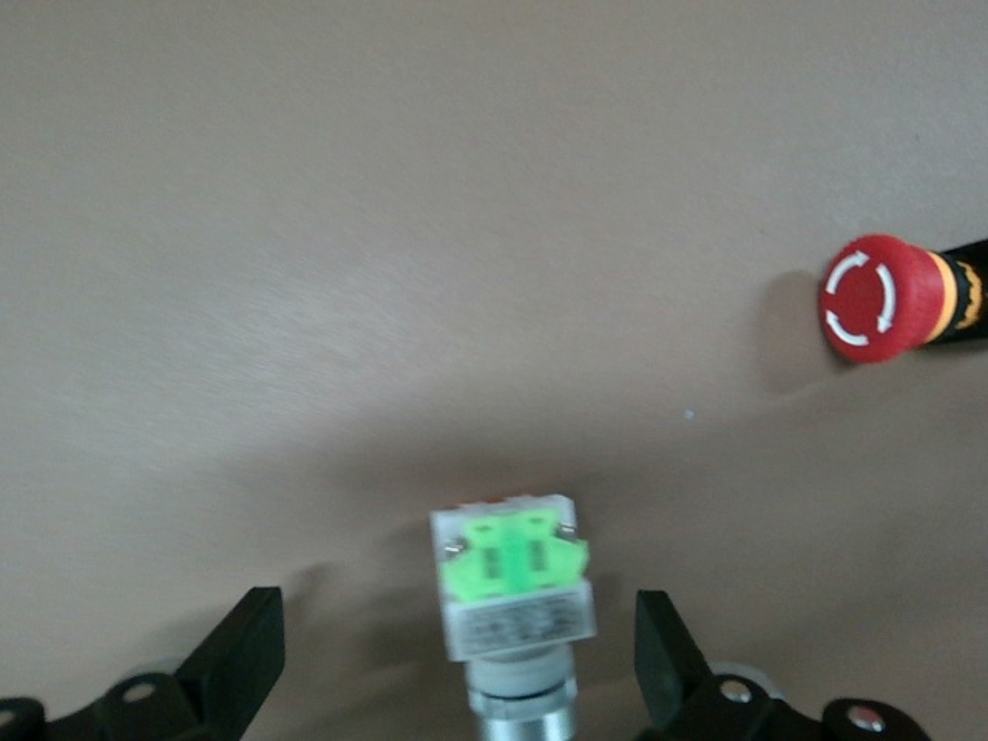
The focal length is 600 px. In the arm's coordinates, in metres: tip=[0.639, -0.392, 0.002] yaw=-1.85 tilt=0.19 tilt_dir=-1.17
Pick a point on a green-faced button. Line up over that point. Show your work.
Green-faced button: pixel (513, 564)
Spot straight below the gripper: (461, 603)
Error right in the picture ≈ 0.013 m
Error up in the picture ≈ 0.012 m
Picture right, in the arm's axes = (cos(yaw), sin(yaw)) = (cos(-1.85), sin(-1.85)) = (-0.276, -0.961)
Picture up, in the arm's axes = (-sin(yaw), cos(yaw)) = (0.961, -0.276)
Move = error right × picture right + error up × picture up = 0.013 × (-0.276, -0.961) + 0.012 × (0.961, -0.276) = (0.008, -0.016) m
New position = tip + move = (0.639, -0.392) + (0.008, -0.016) = (0.647, -0.408) m
Length of the move = √(0.008² + (-0.016)²) = 0.018 m
Lined up before moving (within 0.02 m)? 0.018 < 0.02, so yes
